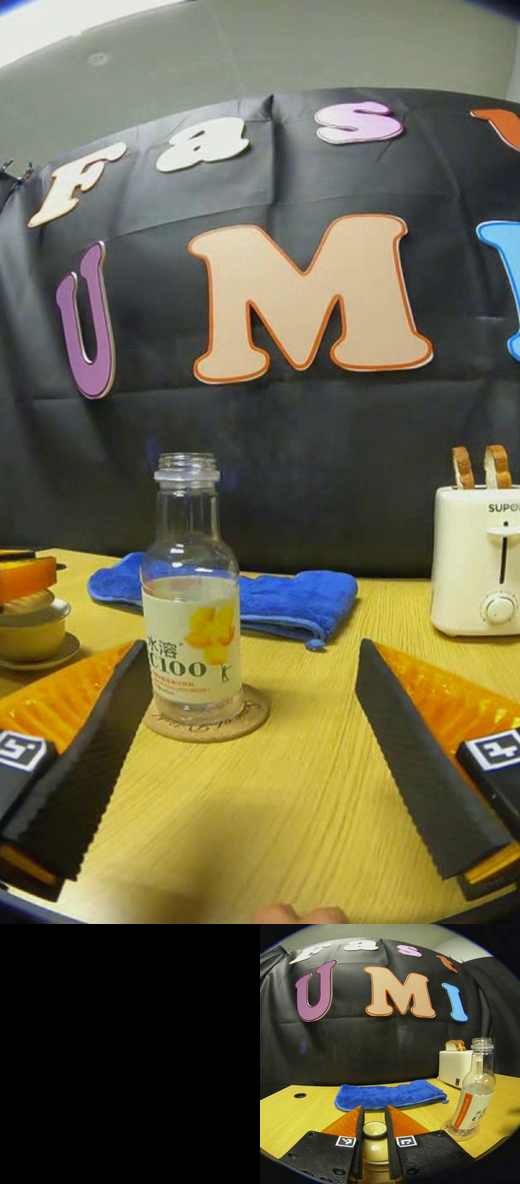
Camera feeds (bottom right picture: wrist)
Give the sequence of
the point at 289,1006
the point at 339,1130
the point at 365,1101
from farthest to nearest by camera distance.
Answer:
the point at 289,1006 → the point at 365,1101 → the point at 339,1130

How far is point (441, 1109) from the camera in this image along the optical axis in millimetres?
247

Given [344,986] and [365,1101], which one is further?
[344,986]

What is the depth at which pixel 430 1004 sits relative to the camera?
0.505m

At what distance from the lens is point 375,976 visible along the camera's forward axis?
42.9 centimetres

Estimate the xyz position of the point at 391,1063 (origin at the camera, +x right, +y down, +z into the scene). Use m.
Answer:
(0.006, 0.047, 0.495)

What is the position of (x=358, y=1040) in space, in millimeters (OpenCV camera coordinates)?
(-129, -60, 453)

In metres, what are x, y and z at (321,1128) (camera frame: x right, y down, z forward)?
(-0.133, 0.174, 0.155)

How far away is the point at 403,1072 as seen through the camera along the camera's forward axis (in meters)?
0.513

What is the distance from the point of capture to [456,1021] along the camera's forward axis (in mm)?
550

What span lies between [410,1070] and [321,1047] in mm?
411

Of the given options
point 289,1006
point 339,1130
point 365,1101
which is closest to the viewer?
point 339,1130

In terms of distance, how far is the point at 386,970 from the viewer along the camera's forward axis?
436 mm

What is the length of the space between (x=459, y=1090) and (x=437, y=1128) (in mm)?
242

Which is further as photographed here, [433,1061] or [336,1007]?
[433,1061]

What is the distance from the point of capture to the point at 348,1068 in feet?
1.500

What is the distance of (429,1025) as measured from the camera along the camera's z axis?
0.514 meters

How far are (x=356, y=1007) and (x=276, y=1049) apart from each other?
1.507ft

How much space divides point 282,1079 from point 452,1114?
704mm

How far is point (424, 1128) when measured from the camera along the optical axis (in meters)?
0.082

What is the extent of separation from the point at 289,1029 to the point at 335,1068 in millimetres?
311

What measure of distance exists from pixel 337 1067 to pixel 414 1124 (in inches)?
17.07
